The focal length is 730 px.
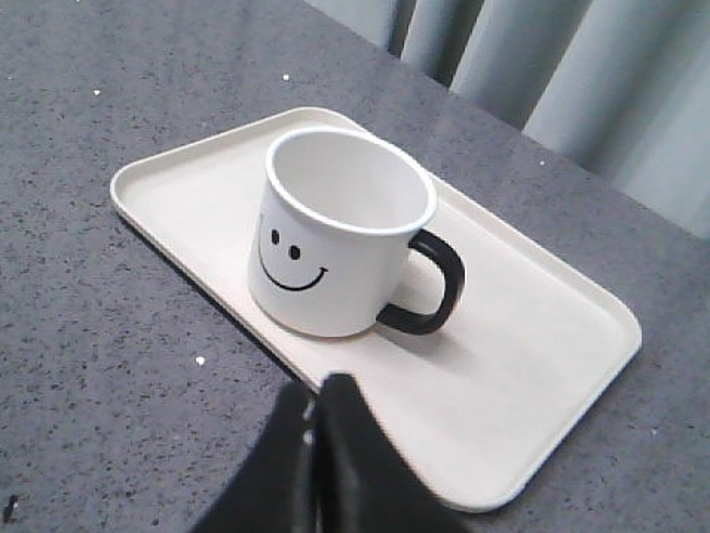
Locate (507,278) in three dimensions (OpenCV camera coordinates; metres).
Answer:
(0.101, 0.008, 0.494)

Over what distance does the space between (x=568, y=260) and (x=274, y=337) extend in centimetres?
24.2

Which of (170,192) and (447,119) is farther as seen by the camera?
(447,119)

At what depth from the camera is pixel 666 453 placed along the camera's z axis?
0.419 m

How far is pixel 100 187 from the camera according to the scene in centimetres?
46.0

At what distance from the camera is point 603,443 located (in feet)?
1.353

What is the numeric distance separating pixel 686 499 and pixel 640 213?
27.4cm

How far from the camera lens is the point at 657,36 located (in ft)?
1.924

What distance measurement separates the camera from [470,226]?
529 mm

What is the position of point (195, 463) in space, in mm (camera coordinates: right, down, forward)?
(-73, 90, 336)

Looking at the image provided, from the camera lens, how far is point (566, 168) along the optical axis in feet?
2.085

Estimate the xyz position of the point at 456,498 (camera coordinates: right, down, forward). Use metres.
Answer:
(0.047, 0.108, 0.351)

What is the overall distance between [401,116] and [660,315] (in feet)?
0.856

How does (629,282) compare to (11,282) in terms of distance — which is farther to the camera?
(629,282)

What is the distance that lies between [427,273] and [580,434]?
130 millimetres

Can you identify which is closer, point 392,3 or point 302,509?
point 302,509

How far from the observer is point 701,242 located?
1.959 feet

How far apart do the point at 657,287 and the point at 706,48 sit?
0.614 ft

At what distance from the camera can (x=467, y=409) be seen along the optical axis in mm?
400

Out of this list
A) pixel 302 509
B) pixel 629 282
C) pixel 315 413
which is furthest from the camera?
pixel 629 282

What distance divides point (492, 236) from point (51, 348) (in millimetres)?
305

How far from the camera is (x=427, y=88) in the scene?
68.2 cm

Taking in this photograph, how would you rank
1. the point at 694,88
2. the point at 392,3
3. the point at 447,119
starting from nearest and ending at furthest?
the point at 694,88 < the point at 447,119 < the point at 392,3
